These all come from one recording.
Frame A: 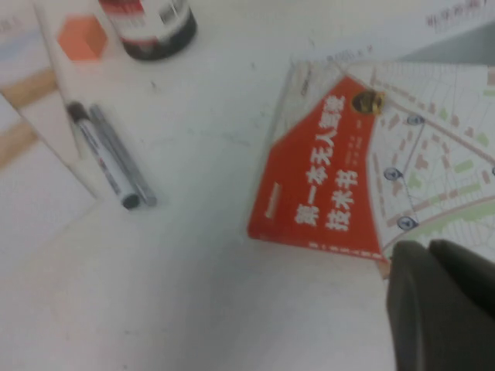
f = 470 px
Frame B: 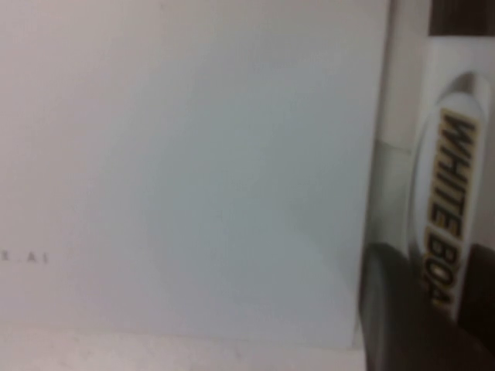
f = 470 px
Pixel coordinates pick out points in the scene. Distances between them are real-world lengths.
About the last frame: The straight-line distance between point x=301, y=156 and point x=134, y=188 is 4.6 centimeters.
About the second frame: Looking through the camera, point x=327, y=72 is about 11.6 centimeters away.
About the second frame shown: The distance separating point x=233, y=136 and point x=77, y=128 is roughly 4.2 centimeters.
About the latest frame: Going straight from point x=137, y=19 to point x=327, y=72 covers 4.9 centimeters.
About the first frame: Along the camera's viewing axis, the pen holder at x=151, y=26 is 46.8 centimeters out.
